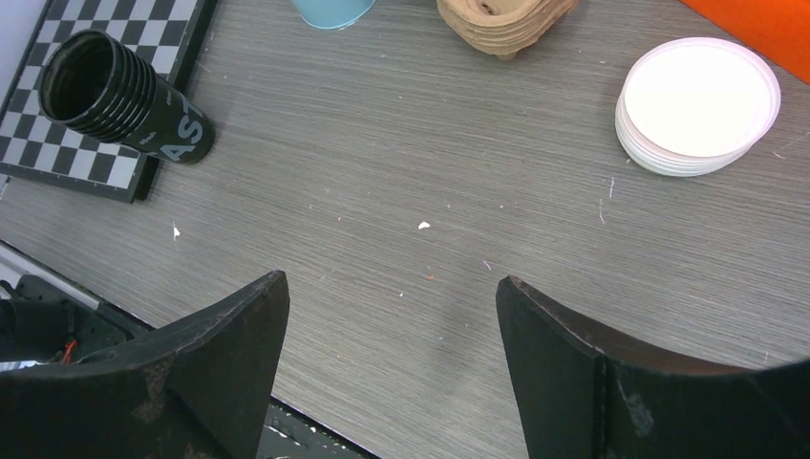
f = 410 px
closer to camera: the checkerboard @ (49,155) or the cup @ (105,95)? The cup.
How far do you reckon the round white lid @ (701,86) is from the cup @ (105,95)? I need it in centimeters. 45.7 cm.
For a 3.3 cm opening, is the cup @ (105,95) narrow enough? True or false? False.
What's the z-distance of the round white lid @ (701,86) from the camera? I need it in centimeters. 27.7 cm.
